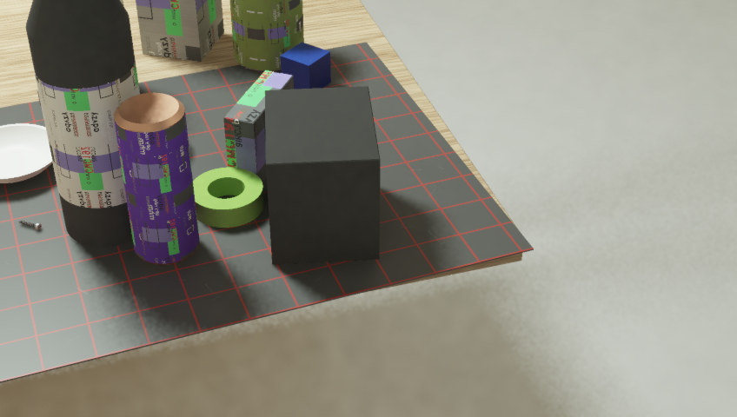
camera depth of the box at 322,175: 85 centimeters.
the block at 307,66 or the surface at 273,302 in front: The surface at 273,302.
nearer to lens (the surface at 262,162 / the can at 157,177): The can at 157,177.
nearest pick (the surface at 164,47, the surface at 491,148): The surface at 164,47.
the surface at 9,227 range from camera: 93 centimeters.
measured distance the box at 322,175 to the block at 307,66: 27 centimeters.
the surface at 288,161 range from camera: 84 centimeters.
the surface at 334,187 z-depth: 85 centimeters.
